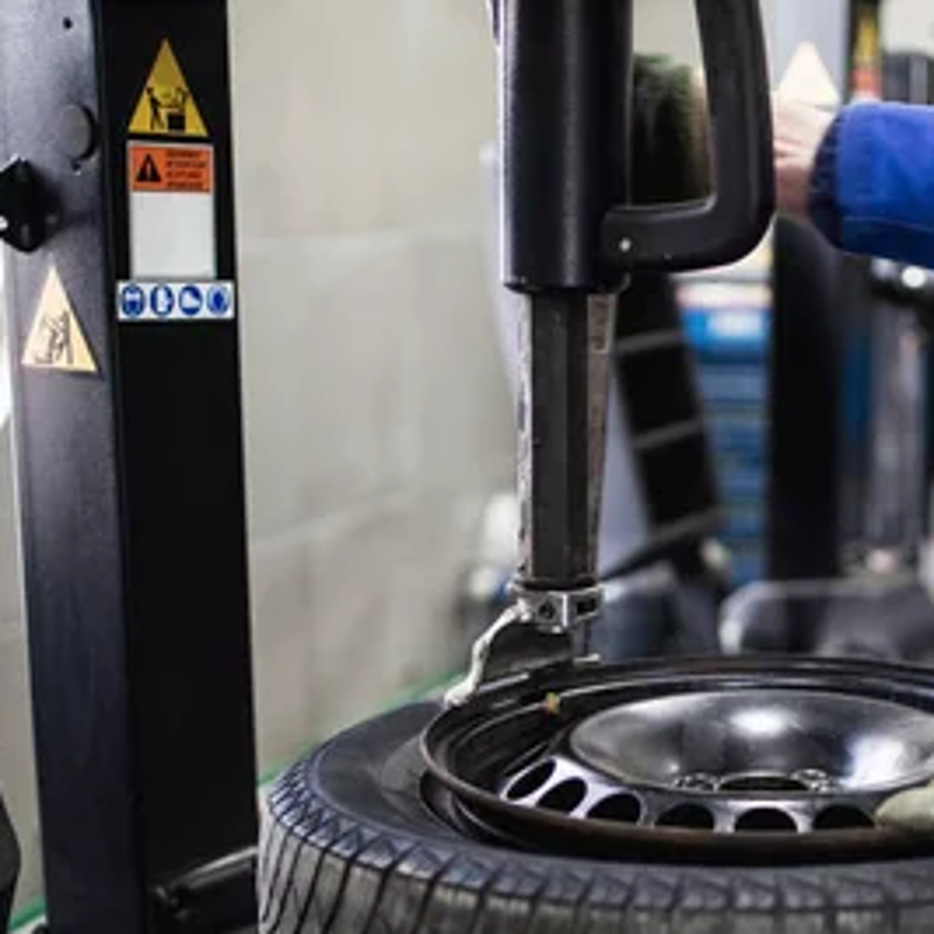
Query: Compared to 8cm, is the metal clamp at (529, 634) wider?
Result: no
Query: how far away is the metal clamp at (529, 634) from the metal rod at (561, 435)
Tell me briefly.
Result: About 16cm.
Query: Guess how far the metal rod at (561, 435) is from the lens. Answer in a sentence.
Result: I'd estimate 215cm.
